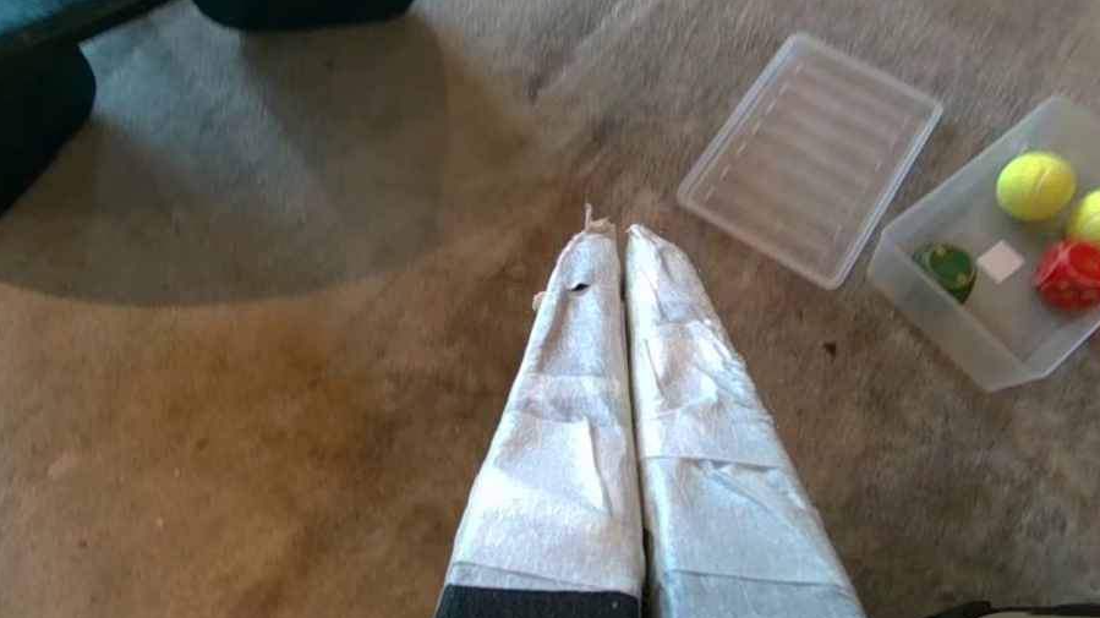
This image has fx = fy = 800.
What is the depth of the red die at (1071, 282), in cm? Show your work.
True span ≈ 6.3 cm
Endpoints: (1059, 307), (1091, 244)
Apparent span = √((1091 - 1059)² + (307 - 244)²) = 71 px
Depth = focal length × true span / apparent span = 800 × 6.3 / 71 = 71.0 cm
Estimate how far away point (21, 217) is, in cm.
80.4
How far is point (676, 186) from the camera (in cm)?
81.5
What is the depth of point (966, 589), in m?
0.651
